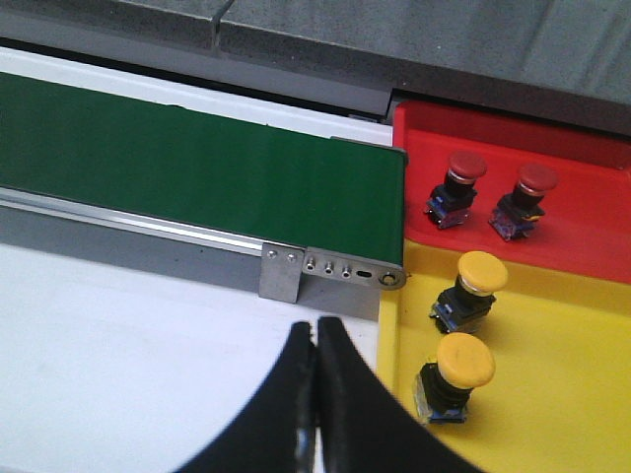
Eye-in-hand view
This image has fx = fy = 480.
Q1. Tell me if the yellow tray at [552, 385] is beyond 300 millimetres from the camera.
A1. Yep.

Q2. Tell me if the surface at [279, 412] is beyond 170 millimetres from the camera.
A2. Nope.

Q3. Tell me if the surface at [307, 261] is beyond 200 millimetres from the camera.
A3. Yep.

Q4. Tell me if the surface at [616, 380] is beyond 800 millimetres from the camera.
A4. Nope.

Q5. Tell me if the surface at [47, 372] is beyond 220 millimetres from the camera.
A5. Yep.

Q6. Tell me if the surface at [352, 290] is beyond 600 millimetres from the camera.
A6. Nope.

